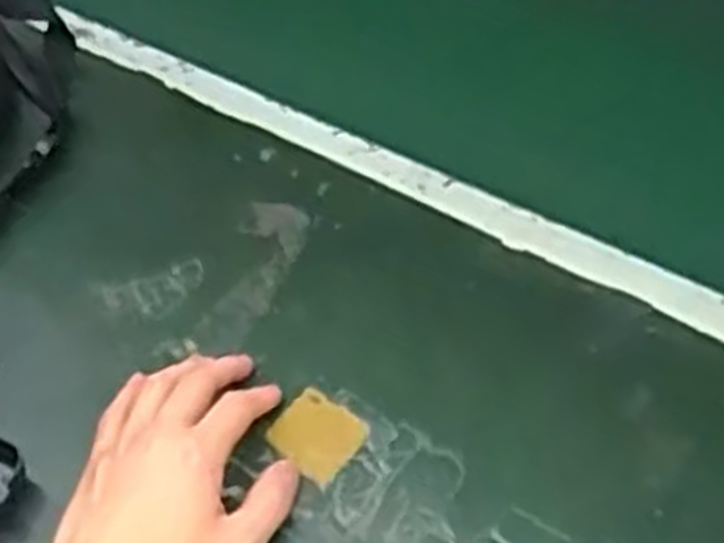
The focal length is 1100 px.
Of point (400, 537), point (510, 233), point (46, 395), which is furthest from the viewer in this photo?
point (510, 233)

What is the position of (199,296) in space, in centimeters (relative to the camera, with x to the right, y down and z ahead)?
(-9.6, 1.5, 64.5)

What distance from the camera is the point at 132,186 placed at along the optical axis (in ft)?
2.29

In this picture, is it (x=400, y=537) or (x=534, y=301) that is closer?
(x=400, y=537)

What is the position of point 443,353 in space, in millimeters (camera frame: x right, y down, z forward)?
(44, 45, 612)

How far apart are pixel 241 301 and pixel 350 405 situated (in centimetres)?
9.6

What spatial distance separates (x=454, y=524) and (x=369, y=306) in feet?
0.48

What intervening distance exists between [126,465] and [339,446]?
0.371ft

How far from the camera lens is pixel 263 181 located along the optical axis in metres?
0.70

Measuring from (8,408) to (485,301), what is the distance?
27.4cm

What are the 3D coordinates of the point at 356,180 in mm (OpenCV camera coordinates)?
(-4, -59, 713)

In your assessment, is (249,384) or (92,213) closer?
(249,384)

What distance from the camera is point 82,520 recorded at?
0.51m

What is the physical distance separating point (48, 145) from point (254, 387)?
24.1 centimetres

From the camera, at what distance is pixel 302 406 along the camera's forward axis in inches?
23.26

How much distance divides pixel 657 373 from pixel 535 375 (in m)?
0.06

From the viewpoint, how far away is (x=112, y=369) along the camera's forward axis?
0.62 metres

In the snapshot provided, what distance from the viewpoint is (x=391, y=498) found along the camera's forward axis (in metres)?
0.55

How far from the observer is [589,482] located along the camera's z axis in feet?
1.82

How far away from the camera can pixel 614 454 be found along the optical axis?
56.6 cm

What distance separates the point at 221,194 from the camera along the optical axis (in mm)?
694

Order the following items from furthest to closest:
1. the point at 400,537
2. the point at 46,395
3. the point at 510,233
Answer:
the point at 510,233 → the point at 46,395 → the point at 400,537

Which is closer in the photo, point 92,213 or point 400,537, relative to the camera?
point 400,537
